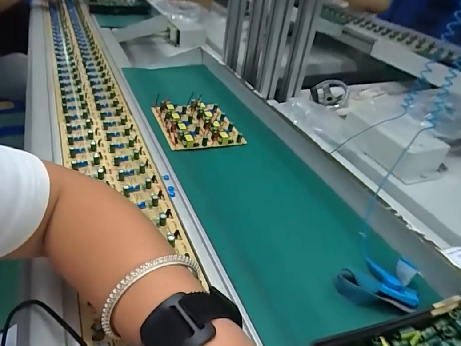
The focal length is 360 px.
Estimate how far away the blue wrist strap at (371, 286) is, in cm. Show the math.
Endpoints: (337, 290), (415, 290)
True span ≈ 7.4 cm
Span in pixels = 415 − 337 = 78 px
Distance from the camera = focal length × true span ÷ span in pixels = 360 × 7.4 ÷ 78 = 34.2 cm
